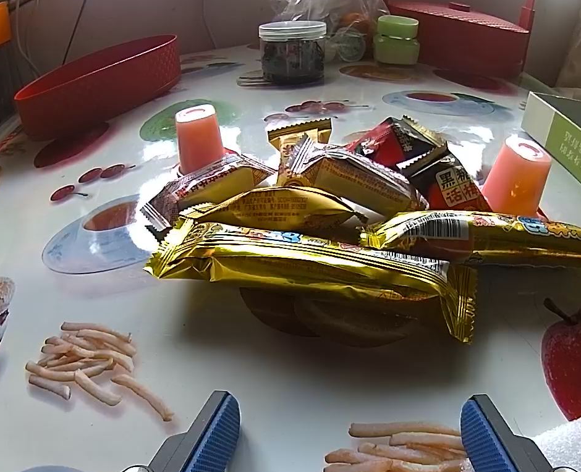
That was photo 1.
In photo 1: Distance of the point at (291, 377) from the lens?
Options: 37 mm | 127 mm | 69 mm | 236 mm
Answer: 127 mm
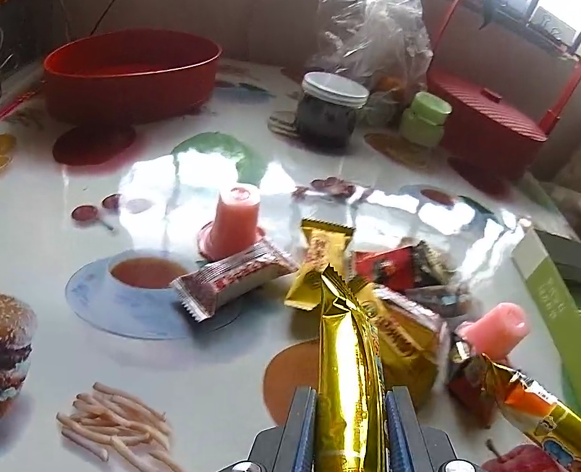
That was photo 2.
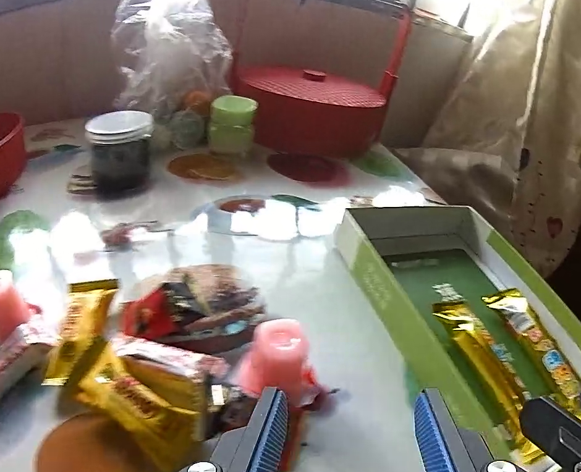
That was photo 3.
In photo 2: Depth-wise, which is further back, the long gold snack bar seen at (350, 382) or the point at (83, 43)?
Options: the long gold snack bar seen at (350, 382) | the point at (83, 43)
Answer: the point at (83, 43)
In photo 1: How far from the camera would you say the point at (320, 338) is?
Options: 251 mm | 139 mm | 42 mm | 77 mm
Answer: 139 mm
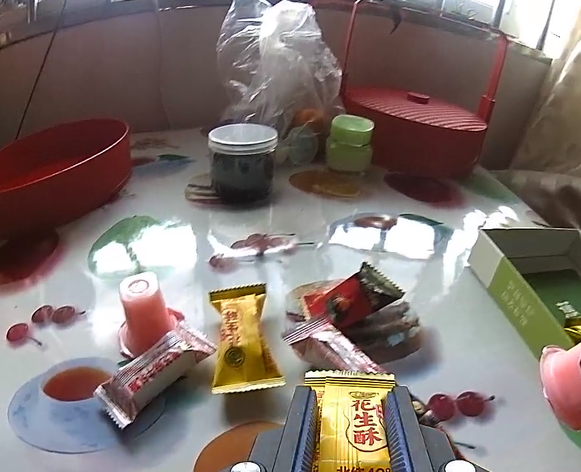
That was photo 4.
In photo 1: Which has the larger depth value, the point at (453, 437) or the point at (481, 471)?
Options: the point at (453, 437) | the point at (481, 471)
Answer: the point at (453, 437)
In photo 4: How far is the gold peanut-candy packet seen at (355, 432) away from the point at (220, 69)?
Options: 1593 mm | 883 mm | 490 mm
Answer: 490 mm
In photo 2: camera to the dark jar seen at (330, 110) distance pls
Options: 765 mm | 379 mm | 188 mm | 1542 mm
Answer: 379 mm
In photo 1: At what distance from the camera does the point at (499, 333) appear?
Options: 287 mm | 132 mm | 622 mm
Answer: 132 mm
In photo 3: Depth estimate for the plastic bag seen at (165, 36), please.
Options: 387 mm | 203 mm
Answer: 387 mm
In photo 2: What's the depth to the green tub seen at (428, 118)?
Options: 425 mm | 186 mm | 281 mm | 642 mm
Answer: 425 mm
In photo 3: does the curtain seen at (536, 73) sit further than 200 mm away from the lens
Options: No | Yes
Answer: Yes
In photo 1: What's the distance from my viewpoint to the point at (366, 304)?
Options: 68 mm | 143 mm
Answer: 143 mm
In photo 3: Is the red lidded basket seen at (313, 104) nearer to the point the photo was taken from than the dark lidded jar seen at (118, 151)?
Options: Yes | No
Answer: No
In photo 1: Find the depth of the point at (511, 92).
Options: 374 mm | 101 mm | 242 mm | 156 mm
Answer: 374 mm
